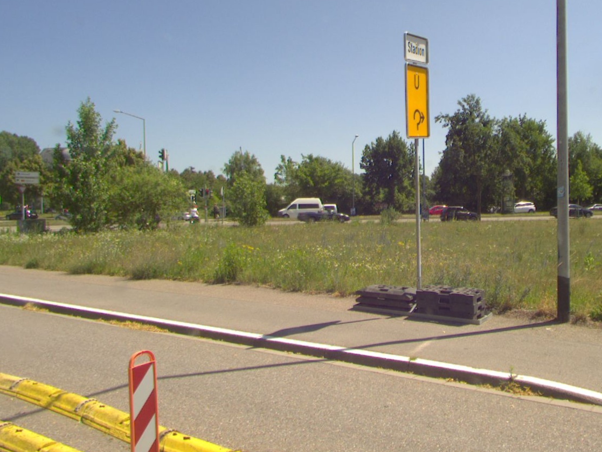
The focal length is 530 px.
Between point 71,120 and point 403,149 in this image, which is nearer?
point 71,120

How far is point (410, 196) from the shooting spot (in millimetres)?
77512

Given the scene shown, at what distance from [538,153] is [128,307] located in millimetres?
68479

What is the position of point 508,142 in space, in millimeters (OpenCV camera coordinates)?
(17298, -6698, 41993)

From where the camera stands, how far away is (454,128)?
4492cm

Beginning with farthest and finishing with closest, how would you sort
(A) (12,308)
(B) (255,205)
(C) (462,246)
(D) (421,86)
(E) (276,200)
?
1. (E) (276,200)
2. (B) (255,205)
3. (C) (462,246)
4. (A) (12,308)
5. (D) (421,86)

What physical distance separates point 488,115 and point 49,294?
4163 cm

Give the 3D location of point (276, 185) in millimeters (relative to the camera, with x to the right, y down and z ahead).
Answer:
(-3150, -5261, 72381)

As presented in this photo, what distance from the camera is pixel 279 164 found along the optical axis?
71.5m

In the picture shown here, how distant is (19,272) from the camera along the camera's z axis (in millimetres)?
13265

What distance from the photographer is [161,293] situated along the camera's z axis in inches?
378

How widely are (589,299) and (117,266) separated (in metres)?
9.89

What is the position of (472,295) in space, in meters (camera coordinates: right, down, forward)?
(2.13, 0.83, 6.34)

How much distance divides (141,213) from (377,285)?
21.0m

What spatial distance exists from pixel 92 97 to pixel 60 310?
19665mm

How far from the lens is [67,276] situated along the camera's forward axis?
40.4ft

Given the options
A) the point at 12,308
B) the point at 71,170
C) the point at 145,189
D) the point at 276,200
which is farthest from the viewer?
the point at 276,200

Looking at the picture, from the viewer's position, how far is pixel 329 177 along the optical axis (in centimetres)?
6729

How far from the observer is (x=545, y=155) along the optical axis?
222 feet

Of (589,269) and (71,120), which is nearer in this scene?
(589,269)

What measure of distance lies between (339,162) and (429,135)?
62109 millimetres

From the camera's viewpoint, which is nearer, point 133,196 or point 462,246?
point 462,246

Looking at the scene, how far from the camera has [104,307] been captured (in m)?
8.57
